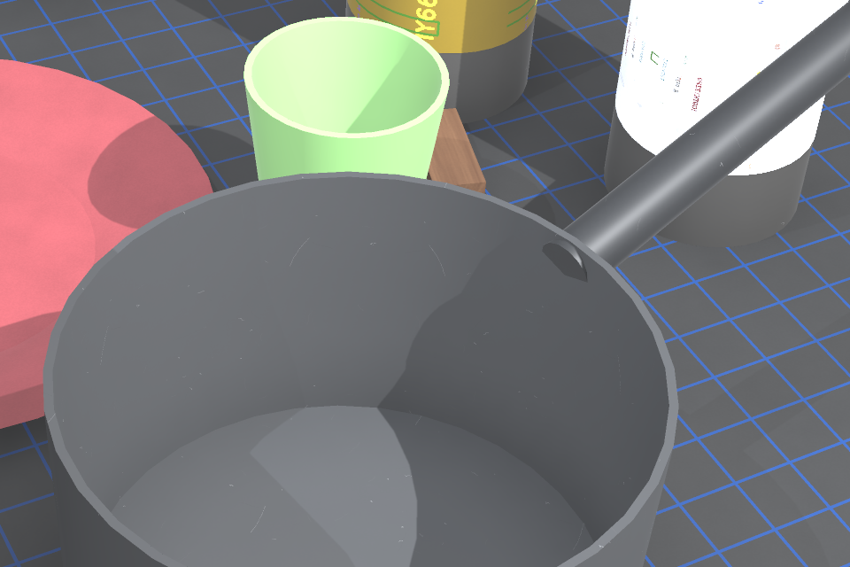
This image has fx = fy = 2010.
Q: Which is the more distant of point <441, 175> and point <162, 343>?
A: point <441, 175>
Q: Compute the depth of point <420, 250> in camera coordinates. Report lengths in mm.
A: 727 mm
Q: How far away does point <411, 174> sit from the point where this was shot? Report lengths in mm.
A: 783 mm
Q: Of point <806, 60> and point <98, 170>, which sits deeper in the scene?
A: point <98, 170>
